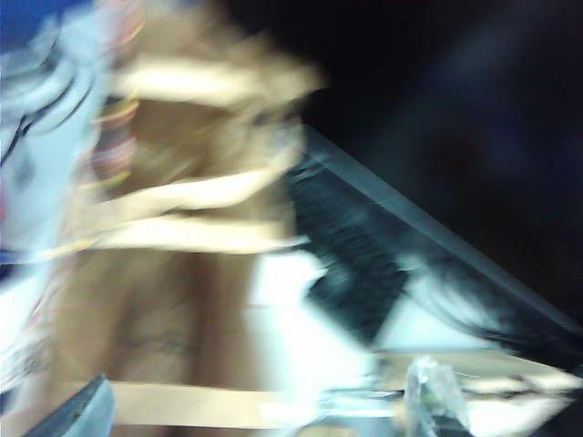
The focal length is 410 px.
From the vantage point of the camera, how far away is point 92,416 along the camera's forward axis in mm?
86

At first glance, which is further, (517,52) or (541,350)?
(541,350)

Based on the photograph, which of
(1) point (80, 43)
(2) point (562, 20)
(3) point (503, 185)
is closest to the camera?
(2) point (562, 20)

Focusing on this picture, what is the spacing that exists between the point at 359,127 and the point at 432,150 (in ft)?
0.276

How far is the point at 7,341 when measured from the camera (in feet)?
1.414

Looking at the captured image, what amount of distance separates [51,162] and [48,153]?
0.047 feet

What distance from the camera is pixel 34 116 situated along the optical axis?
1.774 ft

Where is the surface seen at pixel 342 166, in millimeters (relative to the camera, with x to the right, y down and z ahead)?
(57, -64, 522)

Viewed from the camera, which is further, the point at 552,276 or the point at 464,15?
the point at 552,276

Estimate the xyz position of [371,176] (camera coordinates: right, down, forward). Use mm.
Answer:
(93, -51, 515)

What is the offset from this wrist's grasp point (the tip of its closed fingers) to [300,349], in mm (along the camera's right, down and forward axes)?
(13, 133, 437)

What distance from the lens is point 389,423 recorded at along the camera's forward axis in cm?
52.6

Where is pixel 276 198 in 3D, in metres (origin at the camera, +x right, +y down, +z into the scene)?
(-0.028, -0.026, 0.577)

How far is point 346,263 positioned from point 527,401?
27.3 cm

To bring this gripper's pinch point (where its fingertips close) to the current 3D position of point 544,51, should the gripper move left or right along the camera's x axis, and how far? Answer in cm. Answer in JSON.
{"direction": "right", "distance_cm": 21.0}

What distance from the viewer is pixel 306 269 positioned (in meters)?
0.569

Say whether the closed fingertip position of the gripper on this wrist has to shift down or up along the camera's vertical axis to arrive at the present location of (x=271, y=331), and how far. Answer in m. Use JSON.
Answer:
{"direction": "down", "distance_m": 0.109}

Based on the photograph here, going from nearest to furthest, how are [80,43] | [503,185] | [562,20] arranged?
1. [562,20]
2. [503,185]
3. [80,43]

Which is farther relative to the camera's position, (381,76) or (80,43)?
(80,43)

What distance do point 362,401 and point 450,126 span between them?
35.1 centimetres

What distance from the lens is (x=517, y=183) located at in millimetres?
435

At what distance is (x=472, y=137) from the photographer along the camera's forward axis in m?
0.422

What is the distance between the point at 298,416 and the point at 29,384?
0.292 m

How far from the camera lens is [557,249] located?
468mm

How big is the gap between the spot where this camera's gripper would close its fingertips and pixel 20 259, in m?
0.264

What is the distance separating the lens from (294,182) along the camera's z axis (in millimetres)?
602

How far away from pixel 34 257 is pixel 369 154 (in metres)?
0.405
